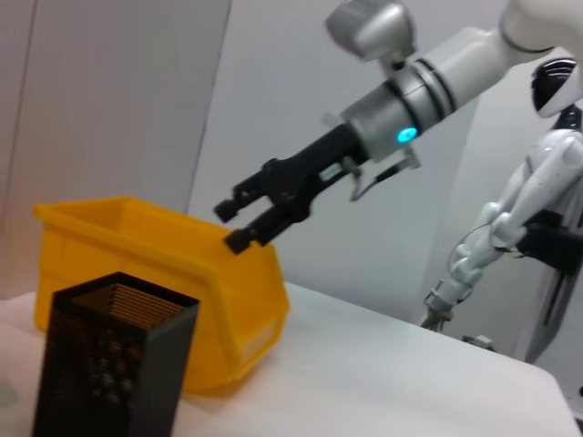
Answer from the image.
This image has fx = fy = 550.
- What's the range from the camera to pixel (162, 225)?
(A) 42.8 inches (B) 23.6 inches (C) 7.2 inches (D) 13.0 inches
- (B) 23.6 inches
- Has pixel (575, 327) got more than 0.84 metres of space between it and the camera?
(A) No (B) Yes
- (B) Yes
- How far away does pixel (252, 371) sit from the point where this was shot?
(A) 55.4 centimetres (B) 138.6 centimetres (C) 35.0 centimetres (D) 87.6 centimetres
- (A) 55.4 centimetres
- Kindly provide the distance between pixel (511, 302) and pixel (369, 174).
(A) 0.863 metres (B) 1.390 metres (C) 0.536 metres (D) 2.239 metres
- (D) 2.239 metres
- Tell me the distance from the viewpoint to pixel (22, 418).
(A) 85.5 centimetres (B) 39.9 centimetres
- (B) 39.9 centimetres
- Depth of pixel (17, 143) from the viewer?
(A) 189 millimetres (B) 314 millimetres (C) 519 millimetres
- (C) 519 millimetres
